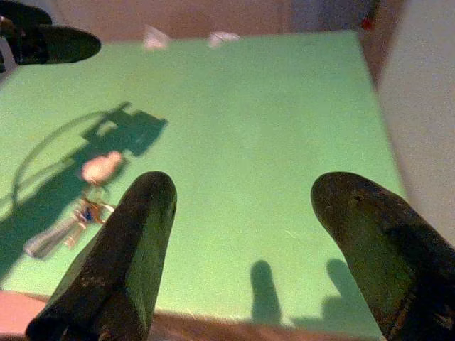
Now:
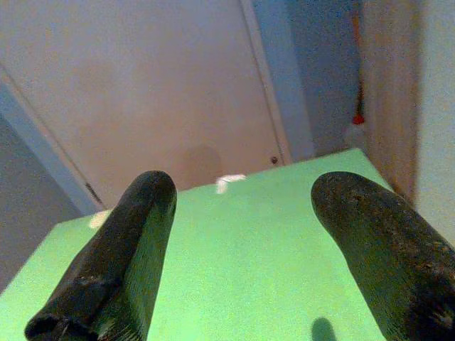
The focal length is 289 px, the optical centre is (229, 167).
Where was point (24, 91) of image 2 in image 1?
out of view
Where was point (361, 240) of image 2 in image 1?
on the gripper
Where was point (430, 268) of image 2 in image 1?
on the gripper
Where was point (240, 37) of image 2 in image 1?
out of view
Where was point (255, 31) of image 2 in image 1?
out of view
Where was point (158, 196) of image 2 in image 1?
on the gripper
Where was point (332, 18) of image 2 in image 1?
out of view
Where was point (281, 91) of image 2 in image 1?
out of view
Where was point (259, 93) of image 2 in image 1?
out of view
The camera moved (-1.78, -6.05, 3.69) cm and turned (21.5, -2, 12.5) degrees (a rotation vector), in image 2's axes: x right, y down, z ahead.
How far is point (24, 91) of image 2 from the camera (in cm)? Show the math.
Match in image 1: out of view, so can't triangulate
Depth by eye ≈ 100.4 cm
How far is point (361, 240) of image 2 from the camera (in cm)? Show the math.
Match in image 1: it moves with the camera, so can't triangulate
Depth by eye ≈ 7.5 cm
